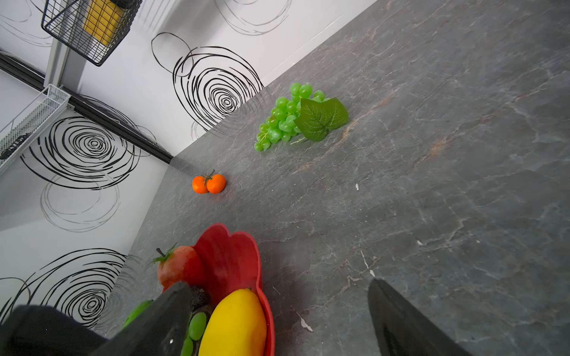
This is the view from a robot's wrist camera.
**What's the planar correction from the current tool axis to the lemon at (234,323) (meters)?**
left: 0.04 meters, down: 0.12 meters

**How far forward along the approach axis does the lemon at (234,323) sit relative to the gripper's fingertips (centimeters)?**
around 5 centimeters

